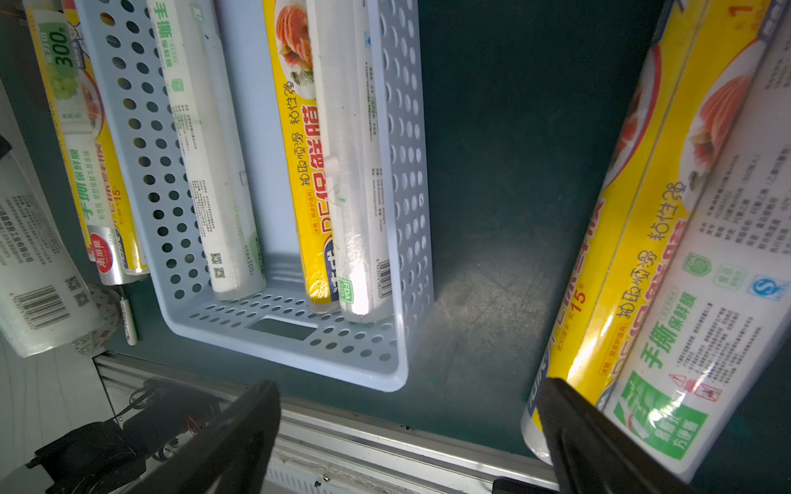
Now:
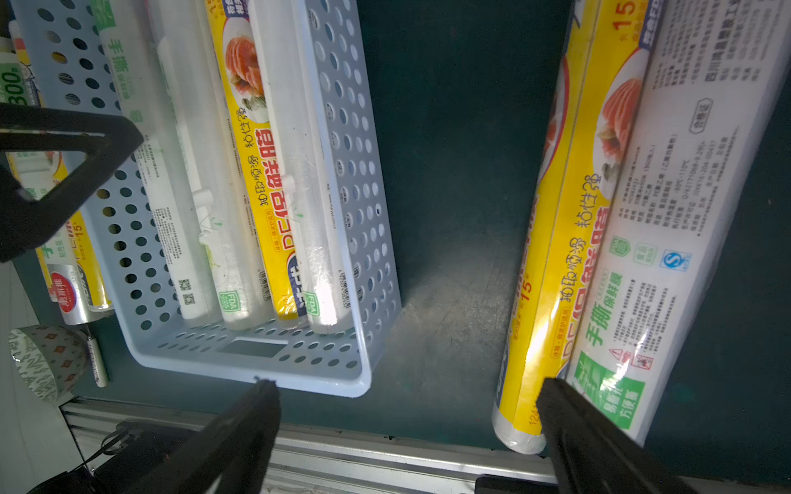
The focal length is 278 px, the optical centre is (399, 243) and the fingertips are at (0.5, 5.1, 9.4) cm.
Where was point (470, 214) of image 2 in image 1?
[518, 213]
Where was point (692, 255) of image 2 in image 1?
[788, 284]
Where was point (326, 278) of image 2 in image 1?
[363, 267]
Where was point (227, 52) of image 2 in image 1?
[278, 21]
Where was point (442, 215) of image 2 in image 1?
[487, 210]
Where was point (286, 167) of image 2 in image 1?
[331, 148]
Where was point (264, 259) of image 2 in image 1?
[301, 241]
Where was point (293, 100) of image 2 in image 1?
[344, 77]
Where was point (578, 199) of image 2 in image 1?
[655, 209]
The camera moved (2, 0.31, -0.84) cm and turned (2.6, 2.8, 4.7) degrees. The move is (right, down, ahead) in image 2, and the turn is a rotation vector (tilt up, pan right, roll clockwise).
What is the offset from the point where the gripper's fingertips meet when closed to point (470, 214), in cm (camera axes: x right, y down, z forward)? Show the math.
Match in image 1: (518, 213)
Lens distortion: small
With the camera's turn undone = (518, 213) rotated by (-2.6, -2.8, -4.7) degrees = (500, 217)
Parallax in x = 500 − 470 = 30 px
Pixels from centre = 500 − 399 = 101 px
Depth = (focal length × move right − pixels from centre × move ahead) ÷ parallax = (278 × 2 − 101 × (-0.84)) ÷ 30 = (556 − (-84.84)) ÷ 30 = 640.84 ÷ 30 = 21.4 cm
Right of the camera = (x − centre x) × depth ÷ focal length = (470 − 399) × 21.4 ÷ 278 = 5.5 cm
Down from the camera = (y − centre y) × depth ÷ focal length = (214 − 243) × 21.4 ÷ 278 = -2.2 cm
Offset = (right, down, depth) − fingertips = (5.5, -2.2, 21.4) − (0.5, 5.1, 9.4) = (5.0, -7.3, 12.0) cm
Is that point where the fingertips would close? no
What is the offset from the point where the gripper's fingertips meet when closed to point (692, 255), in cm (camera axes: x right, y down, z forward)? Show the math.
Match in image 1: (788, 284)
Lens distortion: small
With the camera's turn undone = (788, 284) rotated by (-2.6, -2.8, -4.7) degrees = (754, 264)
Parallax in x = 754 − 692 = 62 px
Pixels from centre = 754 − 399 = 355 px
Depth = (focal length × move right − pixels from centre × move ahead) ÷ parallax = (278 × 2 − 355 × (-0.84)) ÷ 62 = (556 − (-298.2)) ÷ 62 = 854.2 ÷ 62 = 13.8 cm
Right of the camera = (x − centre x) × depth ÷ focal length = (692 − 399) × 13.8 ÷ 278 = 14.5 cm
Down from the camera = (y − centre y) × depth ÷ focal length = (255 − 243) × 13.8 ÷ 278 = 0.6 cm
Offset = (right, down, depth) − fingertips = (14.5, 0.6, 13.8) − (0.5, 5.1, 9.4) = (14.0, -4.5, 4.4) cm
Is that point where the fingertips would close? no
